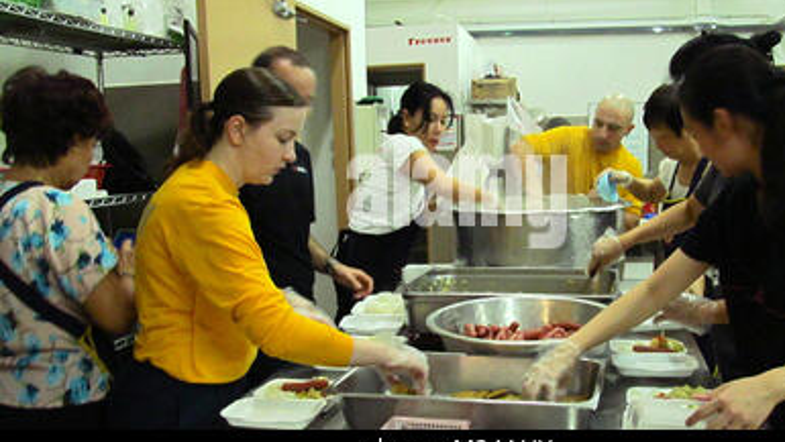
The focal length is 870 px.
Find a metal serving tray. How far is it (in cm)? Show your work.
Position in the image: (478, 412)
Edge pixels: (341, 396), (600, 394)
Size in pixels = √((600 - 341)² + (396 - 394)²) = 259 px
Actual size ≈ 48.3 cm
Distance from the camera = focal length × actual size / size in pixels = 870 × 48.3 / 259 = 162.2 cm
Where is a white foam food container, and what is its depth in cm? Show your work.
Position in the image: (272, 412)
Edge pixels: (221, 414), (321, 410)
Size in pixels = √((321 - 221)² + (414 - 410)²) = 100 px
Actual size ≈ 19.8 cm
Distance from the camera = focal length × actual size / size in pixels = 870 × 19.8 / 100 = 172.3 cm
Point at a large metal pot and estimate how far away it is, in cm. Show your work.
Position in the image: (506, 316)
Edge pixels: (427, 326), (604, 308)
Size in pixels = √((604 - 427)² + (326 - 308)²) = 178 px
Actual size ≈ 45.3 cm
Distance from the camera = focal length × actual size / size in pixels = 870 × 45.3 / 178 = 221.4 cm
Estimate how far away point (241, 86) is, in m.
1.761
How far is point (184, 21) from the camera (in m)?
2.839
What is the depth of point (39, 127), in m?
1.899
